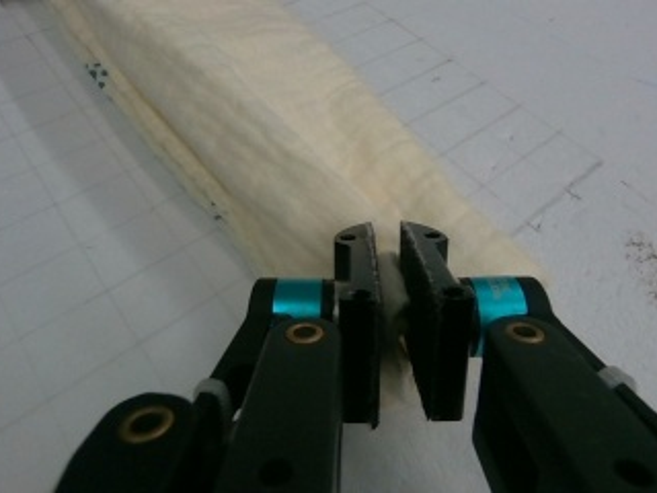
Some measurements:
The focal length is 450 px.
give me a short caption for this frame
Gripper pinching cream fabric
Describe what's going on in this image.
A black two-jaw gripper is closing around the end of a piece of cream fabric. The fabric stretches away from the camera across a pale surface with faint grid lines. There are a few dark marks on the fabric's left edge and some brownish specks on the surface at the right.
Which is farther from the spot the photo was taken from, the point at (409,397) or the cloth at (245,93)? Use a full sentence.
When the point at (409,397) and the cloth at (245,93) are compared by camera distance, the farther is the cloth at (245,93).
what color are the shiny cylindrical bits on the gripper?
They're teal blue.
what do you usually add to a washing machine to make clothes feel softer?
Fabric softener
